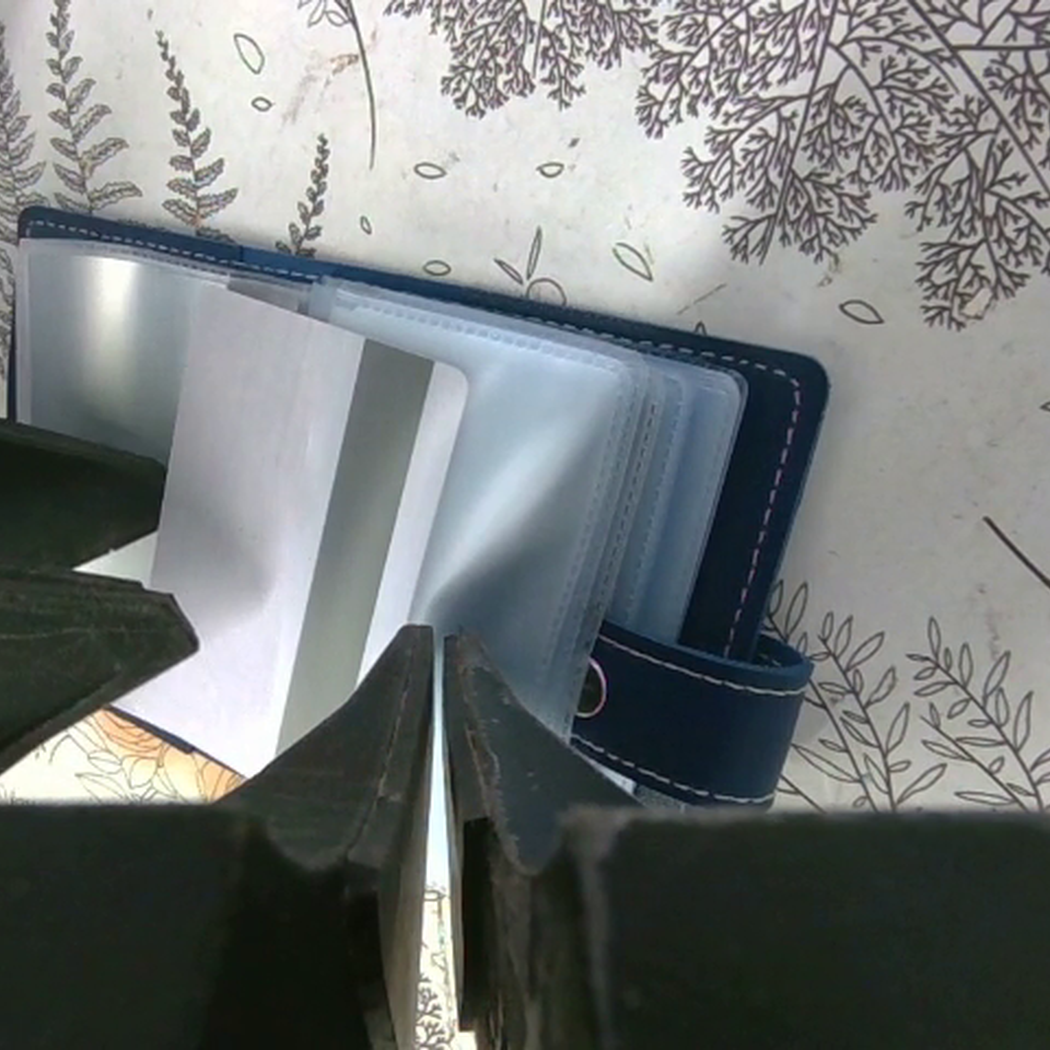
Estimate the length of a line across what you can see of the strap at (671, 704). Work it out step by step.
Physical size ≈ 2.8 cm
Edges: (591, 683), (790, 737)
Apparent size = √((790 - 591)² + (737 - 683)²) = 206 px
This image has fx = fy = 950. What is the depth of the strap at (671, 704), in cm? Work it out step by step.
Distance from the camera = focal length × physical size / apparent size = 950 × 2.8 / 206 = 12.9 cm
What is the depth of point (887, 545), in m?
0.129
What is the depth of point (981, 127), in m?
0.116
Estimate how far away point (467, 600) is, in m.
0.147
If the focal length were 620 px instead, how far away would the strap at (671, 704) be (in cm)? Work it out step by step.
Distance from the camera = focal length × physical size / apparent size = 620 × 2.8 / 206 = 8.4 cm
